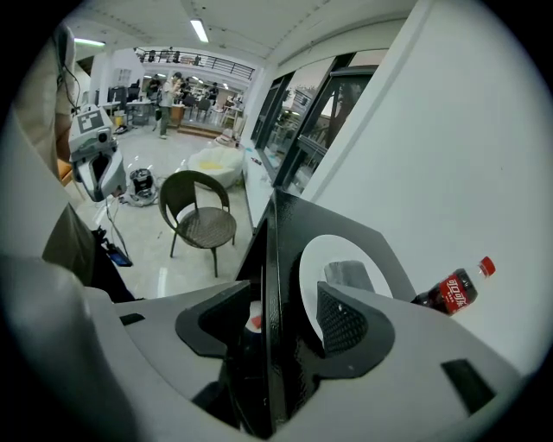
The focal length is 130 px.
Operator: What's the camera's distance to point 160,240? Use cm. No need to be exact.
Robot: 94 cm.
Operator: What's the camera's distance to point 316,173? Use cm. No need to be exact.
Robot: 64 cm.
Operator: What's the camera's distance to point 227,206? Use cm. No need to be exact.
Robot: 105 cm.
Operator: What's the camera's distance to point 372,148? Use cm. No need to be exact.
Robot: 39 cm.
